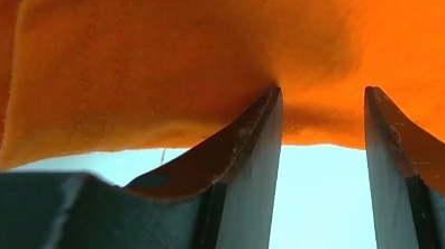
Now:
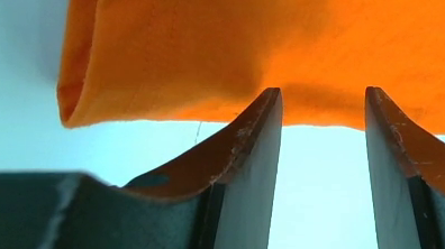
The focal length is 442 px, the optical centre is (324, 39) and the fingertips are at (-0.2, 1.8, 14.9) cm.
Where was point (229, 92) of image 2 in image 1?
[197, 118]
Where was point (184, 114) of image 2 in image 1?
[144, 143]
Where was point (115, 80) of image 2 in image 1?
[47, 116]
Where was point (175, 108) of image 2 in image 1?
[131, 138]
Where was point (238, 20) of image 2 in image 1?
[202, 36]
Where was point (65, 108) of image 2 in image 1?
out of view
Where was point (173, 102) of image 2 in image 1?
[127, 133]
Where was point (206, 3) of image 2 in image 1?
[158, 19]
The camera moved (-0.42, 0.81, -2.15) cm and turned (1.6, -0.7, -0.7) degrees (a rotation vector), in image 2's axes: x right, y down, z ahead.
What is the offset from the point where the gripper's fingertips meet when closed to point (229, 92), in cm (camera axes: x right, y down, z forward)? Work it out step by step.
Match in image 1: (197, 118)
Lens distortion: small
With the camera's turn undone = (197, 118) rotated by (-1.6, 0.7, 0.7) degrees = (201, 129)
Disparity in y = 129 - 92 = 37 px
Pixels from centre = 129 - 39 = 90 px
Depth = (focal length * move down - pixels from centre * move ahead) / disparity = (442 * 0.81 - 90 * (-2.15)) / 37 = (358.02 - (-193.5)) / 37 = 551.52 / 37 = 14.9 cm
Right of the camera = (x - centre x) * depth / focal length = (229 - 324) * 14.9 / 442 = -3.2 cm
Down from the camera = (y - centre y) * depth / focal length = (92 - 39) * 14.9 / 442 = 1.8 cm
Offset = (right, down, depth) - fingertips = (-3.2, 1.8, 14.9) - (-0.2, 1.8, 14.9) = (-3.0, 0.0, 0.0) cm
Between the fingers? maybe
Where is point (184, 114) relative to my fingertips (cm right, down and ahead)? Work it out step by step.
Match in image 1: (144, 143)
Lens distortion: small
With the camera's turn undone = (144, 143) rotated by (-1.6, 0.7, 0.7) degrees = (148, 153)
Disparity in y = 153 - 114 = 39 px
Pixels from centre = 153 - 39 = 114 px
Depth = (focal length * move down - pixels from centre * move ahead) / disparity = (442 * 0.81 - 114 * (-2.15)) / 39 = (358.02 - (-245.1)) / 39 = 603.12 / 39 = 15.5 cm
Right of the camera = (x - centre x) * depth / focal length = (184 - 324) * 15.5 / 442 = -4.9 cm
Down from the camera = (y - centre y) * depth / focal length = (114 - 39) * 15.5 / 442 = 2.6 cm
Offset = (right, down, depth) - fingertips = (-4.9, 2.6, 15.5) - (-0.2, 1.8, 14.9) = (-4.7, 0.8, 0.6) cm
Between the fingers? maybe
